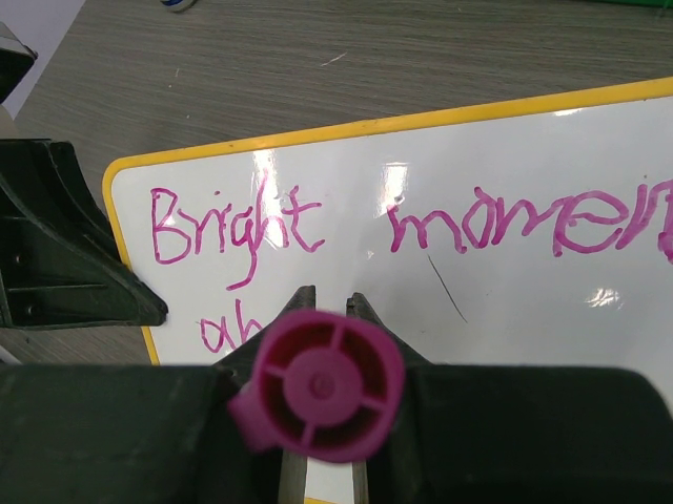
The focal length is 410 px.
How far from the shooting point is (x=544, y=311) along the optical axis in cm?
16.0

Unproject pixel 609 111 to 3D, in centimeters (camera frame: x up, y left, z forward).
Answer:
(4.6, -8.9, 13.4)

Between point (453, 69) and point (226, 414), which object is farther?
point (453, 69)

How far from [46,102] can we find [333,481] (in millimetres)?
556

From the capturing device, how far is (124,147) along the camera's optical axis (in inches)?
17.00

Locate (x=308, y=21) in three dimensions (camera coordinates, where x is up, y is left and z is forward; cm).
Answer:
(22.1, 2.8, 39.2)

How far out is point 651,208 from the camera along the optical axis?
0.453 feet

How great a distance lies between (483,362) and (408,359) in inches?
4.17

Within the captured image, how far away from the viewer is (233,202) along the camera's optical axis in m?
0.195

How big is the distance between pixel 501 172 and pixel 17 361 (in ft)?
1.516

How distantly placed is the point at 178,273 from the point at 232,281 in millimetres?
35

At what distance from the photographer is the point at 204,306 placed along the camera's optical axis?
0.726 ft

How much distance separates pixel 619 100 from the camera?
0.132m

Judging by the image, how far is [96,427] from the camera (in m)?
0.031

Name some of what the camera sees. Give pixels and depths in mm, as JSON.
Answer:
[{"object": "fat purple marker", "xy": [319, 385], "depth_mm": 51}]

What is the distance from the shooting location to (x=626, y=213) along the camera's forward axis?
14.1cm

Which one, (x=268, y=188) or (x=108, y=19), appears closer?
(x=268, y=188)

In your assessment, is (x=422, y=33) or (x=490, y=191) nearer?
(x=490, y=191)
